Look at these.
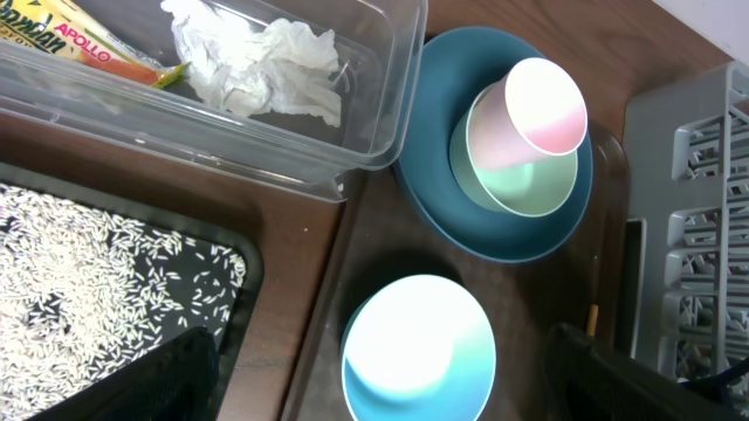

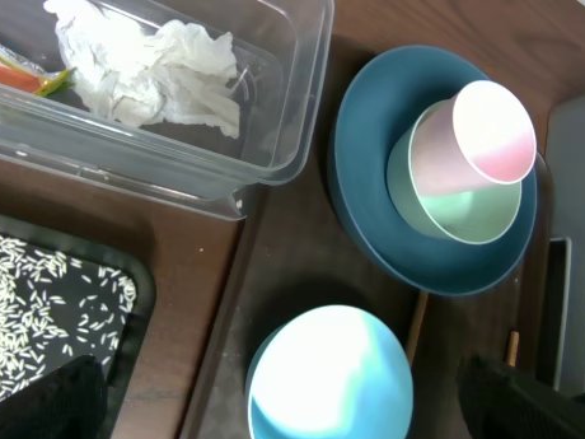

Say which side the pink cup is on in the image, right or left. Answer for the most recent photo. right
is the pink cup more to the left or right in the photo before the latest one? right
